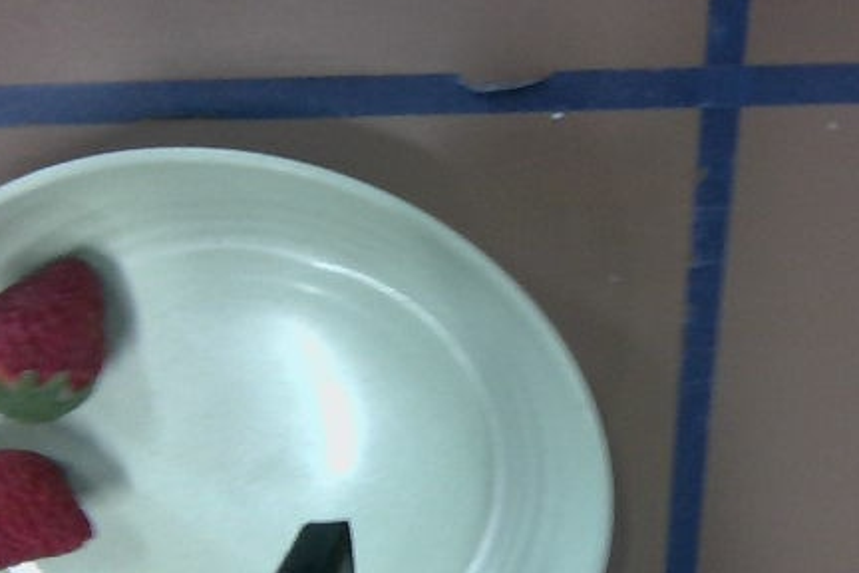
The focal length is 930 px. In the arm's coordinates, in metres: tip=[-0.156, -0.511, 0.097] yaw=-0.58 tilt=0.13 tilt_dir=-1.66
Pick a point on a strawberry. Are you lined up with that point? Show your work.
Strawberry: pixel (2, 508)
Going straight down, the gripper lands at: (592, 342)
Gap right in the picture ≈ -0.158 m
Gap up in the picture ≈ -0.036 m
Picture right, in the arm's axes = (cos(yaw), sin(yaw)) = (cos(-0.58), sin(-0.58)) = (0.836, -0.548)
Picture up, in the arm's axes = (-sin(yaw), cos(yaw)) = (0.548, 0.836)
Move = gap right · picture right + gap up · picture up = -0.158 · (0.836, -0.548) + (-0.036) · (0.548, 0.836) = (-0.152, 0.056) m
New position = tip + move = (-0.156, -0.511) + (-0.152, 0.056) = (-0.308, -0.455) m
Distance to move = √((-0.152)² + 0.056²) = 0.162 m
Lined up (within 0.02 m)? 0.162 ≥ 0.02, so no
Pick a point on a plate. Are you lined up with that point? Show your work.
Plate: pixel (325, 359)
Going straight down, the gripper lands at: (592, 342)
Gap right in the picture ≈ -0.071 m
Gap up in the picture ≈ 0.000 m
Picture right, in the arm's axes = (cos(yaw), sin(yaw)) = (cos(-0.58), sin(-0.58)) = (0.836, -0.548)
Picture up, in the arm's axes = (-sin(yaw), cos(yaw)) = (0.548, 0.836)
Move = gap right · picture right + gap up · picture up = -0.071 · (0.836, -0.548) + 0.000 · (0.548, 0.836) = (-0.059, 0.039) m
New position = tip + move = (-0.156, -0.511) + (-0.059, 0.039) = (-0.215, -0.472) m
Distance to move = √((-0.059)² + 0.039²) = 0.071 m
Lined up (within 0.02 m)? 0.071 ≥ 0.02, so no
